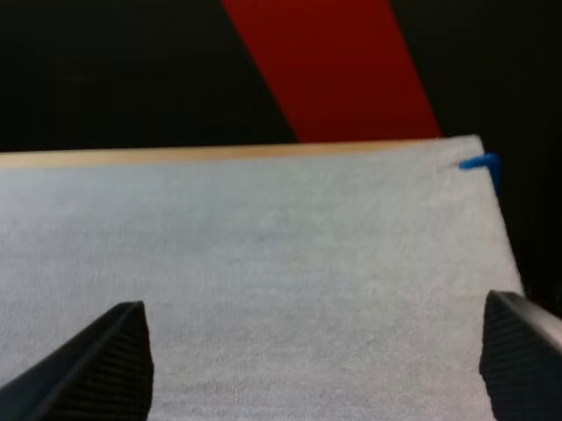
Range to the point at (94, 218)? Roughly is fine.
Maybe 0.76 meters.

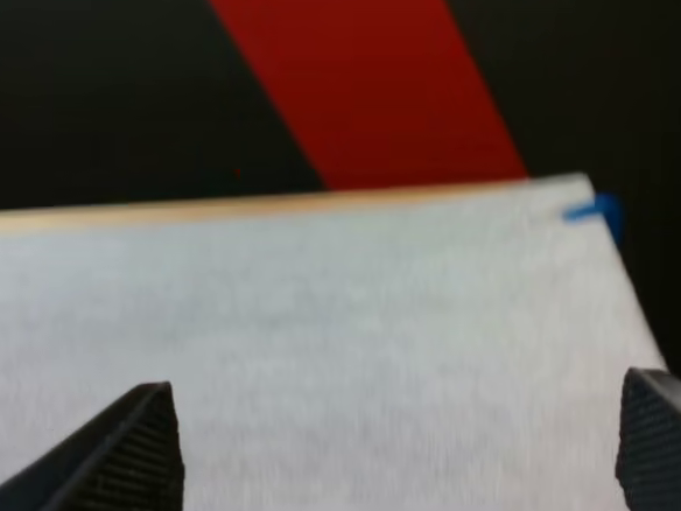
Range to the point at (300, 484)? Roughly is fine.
Maybe 0.44 meters.

